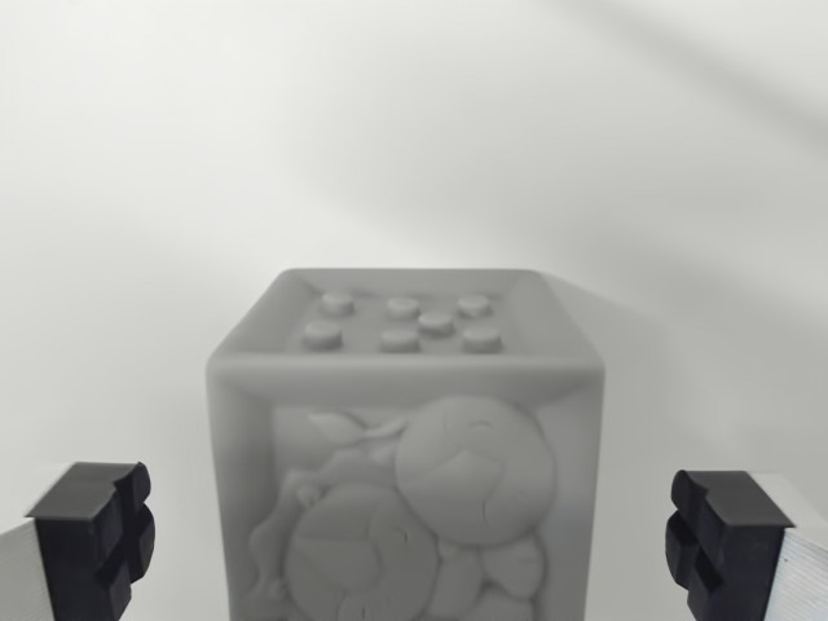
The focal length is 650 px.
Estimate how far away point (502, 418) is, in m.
0.092
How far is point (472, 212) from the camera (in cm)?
13.2
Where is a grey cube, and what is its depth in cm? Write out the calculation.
Position in the image: (406, 414)
Opposite edges: (214, 445), (598, 445)
Size in the image = 598 - 214 = 384 px
Real size ~ 5.4 cm
Depth = focal length * real size / size in the image = 650 * 5.4 / 384 = 9.1 cm
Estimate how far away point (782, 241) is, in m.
0.134
